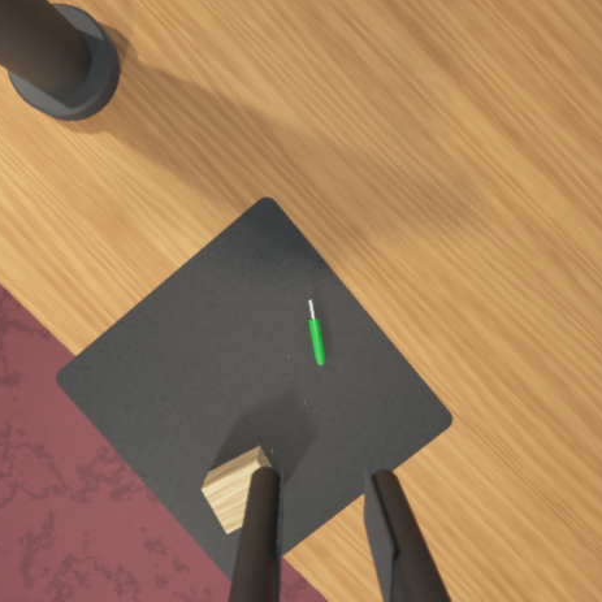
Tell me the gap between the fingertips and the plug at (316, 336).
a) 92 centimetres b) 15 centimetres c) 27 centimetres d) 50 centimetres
c)
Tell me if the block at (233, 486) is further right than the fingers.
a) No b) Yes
a)
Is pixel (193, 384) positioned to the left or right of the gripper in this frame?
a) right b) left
b)
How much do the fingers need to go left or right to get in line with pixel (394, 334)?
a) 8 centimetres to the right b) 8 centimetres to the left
a)
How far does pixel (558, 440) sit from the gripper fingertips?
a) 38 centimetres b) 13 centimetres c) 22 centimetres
a)
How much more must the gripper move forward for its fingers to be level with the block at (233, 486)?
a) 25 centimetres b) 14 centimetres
a)
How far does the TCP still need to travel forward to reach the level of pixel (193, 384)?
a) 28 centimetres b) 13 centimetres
a)
